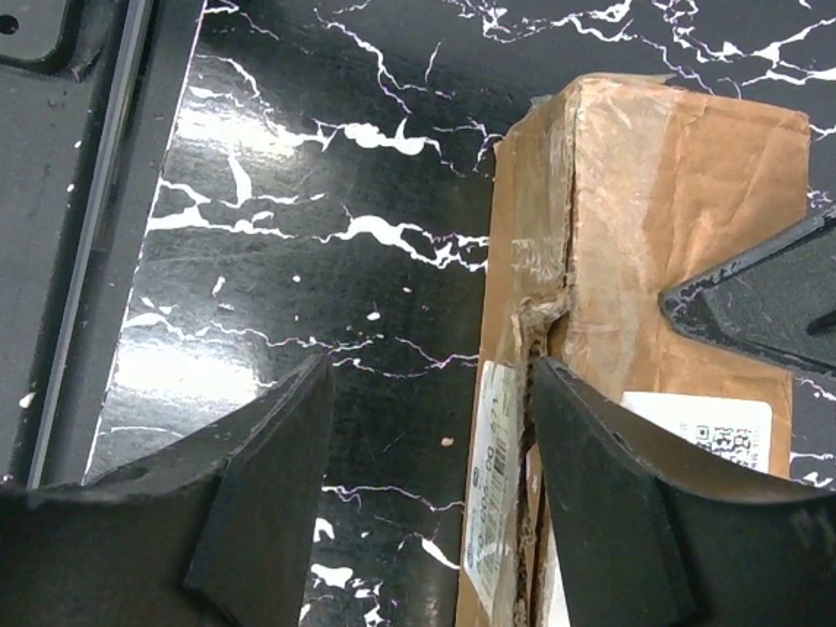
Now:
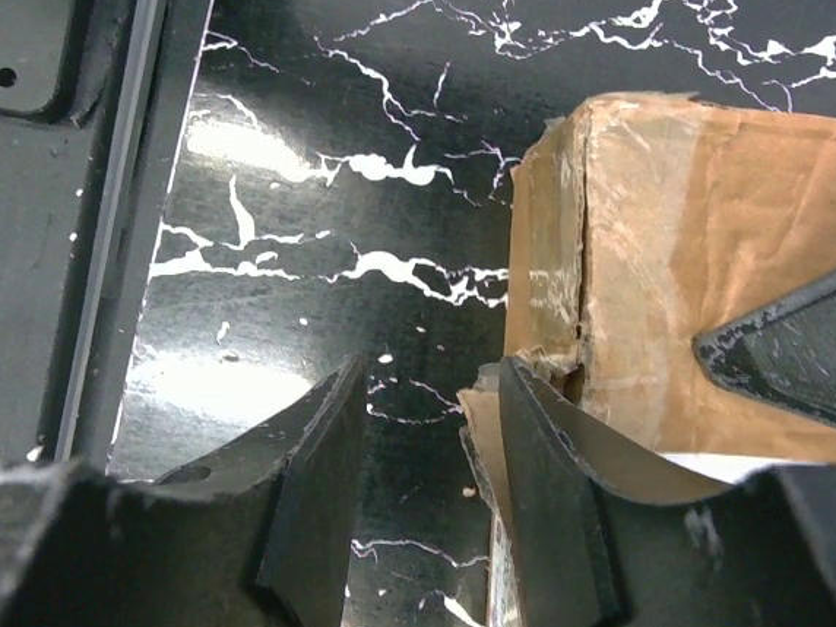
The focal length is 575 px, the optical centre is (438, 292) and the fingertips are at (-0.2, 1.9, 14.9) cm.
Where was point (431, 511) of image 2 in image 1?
[412, 459]
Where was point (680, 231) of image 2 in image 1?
[652, 198]
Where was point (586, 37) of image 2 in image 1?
[565, 27]
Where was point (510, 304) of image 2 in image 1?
[490, 268]
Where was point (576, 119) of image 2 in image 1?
[567, 94]
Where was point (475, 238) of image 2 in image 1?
[459, 208]
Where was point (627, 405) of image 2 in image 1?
[604, 348]
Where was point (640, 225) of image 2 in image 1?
[619, 191]
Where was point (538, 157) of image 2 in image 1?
[522, 132]
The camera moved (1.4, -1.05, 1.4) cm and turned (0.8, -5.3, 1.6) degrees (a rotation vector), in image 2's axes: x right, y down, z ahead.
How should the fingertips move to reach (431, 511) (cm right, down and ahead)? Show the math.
In image 1: (412, 459)
Lens distortion: small
Without the rotation = (412, 459) rotated by (-0.8, 5.3, -1.6) degrees = (470, 468)
Shift in y = 468 - 511 = -43 px
Pixels from centre = 468 - 292 = 176 px
Depth = (focal length * move down - pixels from centre * move ahead) / shift = (575 * (-1.05) - 176 * 1.4) / (-43) = (-603.75 - 246.4) / (-43) = -850.15 / (-43) = 19.8 cm
Right of the camera = (x - centre x) * depth / focal length = (431 - 438) * 19.8 / 575 = -0.2 cm
Down from the camera = (y - centre y) * depth / focal length = (511 - 292) * 19.8 / 575 = 7.5 cm
From the fingertips = (right, down, depth) - fingertips = (-0.2, 7.5, 19.8) - (-0.2, 1.9, 14.9) = (0.0, 5.6, 4.9) cm
Between the fingers? no
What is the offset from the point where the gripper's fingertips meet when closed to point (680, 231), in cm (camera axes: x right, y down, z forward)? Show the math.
In image 1: (652, 198)
Lens distortion: small
Without the rotation = (652, 198) rotated by (-0.8, 5.3, -1.6) degrees = (712, 196)
Shift in y = 196 - 231 = -35 px
Pixels from centre = 196 - 292 = -96 px
Depth = (focal length * move down - pixels from centre * move ahead) / shift = (575 * (-1.05) - (-96) * 1.4) / (-35) = (-603.75 - (-134.4)) / (-35) = -469.35 / (-35) = 13.4 cm
Right of the camera = (x - centre x) * depth / focal length = (680 - 438) * 13.4 / 575 = 5.6 cm
Down from the camera = (y - centre y) * depth / focal length = (231 - 292) * 13.4 / 575 = -1.4 cm
From the fingertips = (right, down, depth) - fingertips = (5.6, -1.4, 13.4) - (-0.2, 1.9, 14.9) = (5.8, -3.3, -1.5) cm
Between the fingers? no
